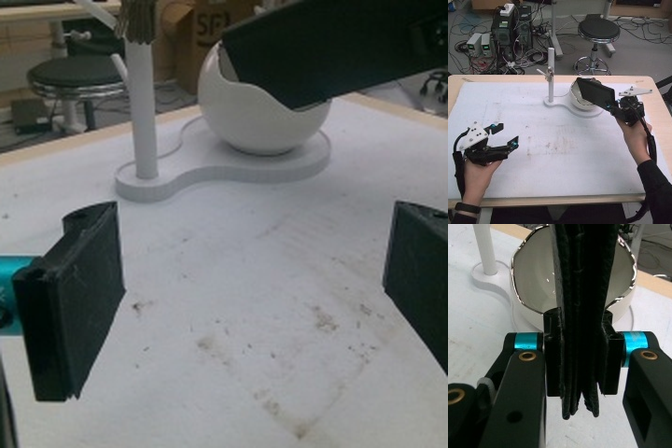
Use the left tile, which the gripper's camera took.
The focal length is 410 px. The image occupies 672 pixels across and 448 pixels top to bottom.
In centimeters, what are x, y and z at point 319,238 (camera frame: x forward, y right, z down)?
(32.5, 7.6, 1.1)

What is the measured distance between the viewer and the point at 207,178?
393 millimetres

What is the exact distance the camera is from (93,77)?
110.3cm

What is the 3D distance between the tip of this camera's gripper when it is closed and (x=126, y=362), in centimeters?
14.0

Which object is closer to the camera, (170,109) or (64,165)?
(64,165)

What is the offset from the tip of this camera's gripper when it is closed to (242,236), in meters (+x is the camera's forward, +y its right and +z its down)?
(0.208, 0.006, 0.002)

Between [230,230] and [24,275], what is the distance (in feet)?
0.851

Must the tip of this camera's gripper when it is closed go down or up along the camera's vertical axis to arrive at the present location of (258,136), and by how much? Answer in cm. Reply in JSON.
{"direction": "up", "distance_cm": 9.0}

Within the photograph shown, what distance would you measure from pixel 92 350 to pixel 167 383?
5.39 inches

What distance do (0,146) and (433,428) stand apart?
83.67 inches

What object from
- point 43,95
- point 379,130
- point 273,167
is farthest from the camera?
point 43,95

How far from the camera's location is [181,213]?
13.55 inches

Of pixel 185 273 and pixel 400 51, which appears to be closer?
pixel 185 273

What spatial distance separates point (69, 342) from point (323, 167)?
0.384 m

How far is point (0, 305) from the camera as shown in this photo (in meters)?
0.078

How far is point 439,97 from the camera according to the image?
2.902m

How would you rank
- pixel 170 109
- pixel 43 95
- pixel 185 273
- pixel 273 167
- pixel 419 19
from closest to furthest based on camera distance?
pixel 185 273 → pixel 419 19 → pixel 273 167 → pixel 43 95 → pixel 170 109

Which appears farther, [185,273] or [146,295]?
[185,273]

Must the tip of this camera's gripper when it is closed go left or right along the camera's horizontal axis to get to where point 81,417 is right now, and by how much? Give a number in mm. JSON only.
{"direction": "left", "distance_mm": 77}

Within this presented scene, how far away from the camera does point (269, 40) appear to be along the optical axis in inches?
13.76

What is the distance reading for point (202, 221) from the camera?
337mm

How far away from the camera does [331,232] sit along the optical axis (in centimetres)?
33.2

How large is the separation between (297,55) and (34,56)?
1.729 m

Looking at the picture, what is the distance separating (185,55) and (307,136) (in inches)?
98.51

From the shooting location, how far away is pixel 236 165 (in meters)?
0.394

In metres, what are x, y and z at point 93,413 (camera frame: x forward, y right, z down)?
(0.194, -0.063, 0.092)

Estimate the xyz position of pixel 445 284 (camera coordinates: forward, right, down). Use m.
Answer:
(0.084, 0.046, 0.013)
